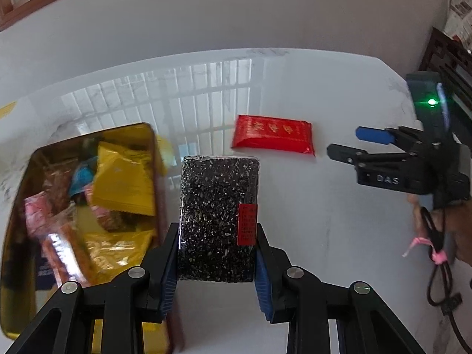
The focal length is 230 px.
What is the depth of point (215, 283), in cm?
18.7
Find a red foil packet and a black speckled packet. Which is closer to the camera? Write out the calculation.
Red foil packet: pixel (255, 132), depth ≈ 28.5 cm
Black speckled packet: pixel (214, 184), depth ≈ 9.7 cm
Depths: 9.7 < 28.5
Closer to the camera: black speckled packet
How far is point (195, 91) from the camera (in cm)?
37.7
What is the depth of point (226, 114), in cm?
33.4
